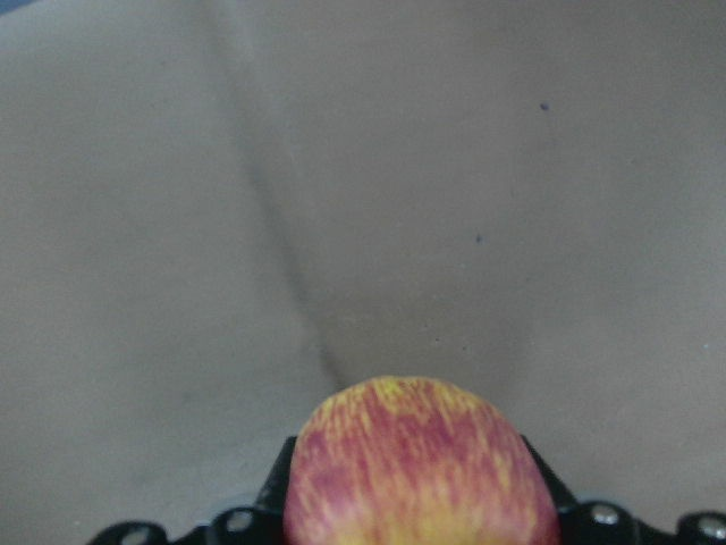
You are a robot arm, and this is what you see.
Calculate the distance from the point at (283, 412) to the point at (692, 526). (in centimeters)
11.5cm
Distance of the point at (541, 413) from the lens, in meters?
0.172m
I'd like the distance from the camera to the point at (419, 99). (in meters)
0.164m
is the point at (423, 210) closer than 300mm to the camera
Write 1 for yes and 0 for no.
1
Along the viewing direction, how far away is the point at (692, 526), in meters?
0.104m
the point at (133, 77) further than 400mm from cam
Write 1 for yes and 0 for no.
0
